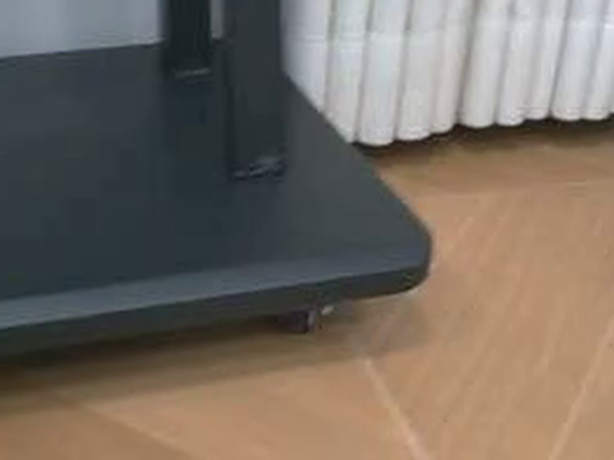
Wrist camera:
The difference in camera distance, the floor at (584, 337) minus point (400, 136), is -7.8 in.
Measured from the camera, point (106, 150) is 27.2 in away.
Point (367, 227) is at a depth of 24.0 in.
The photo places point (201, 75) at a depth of 32.4 in.
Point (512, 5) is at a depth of 33.7 in.
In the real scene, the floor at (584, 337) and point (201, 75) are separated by 15.4 in, point to point.
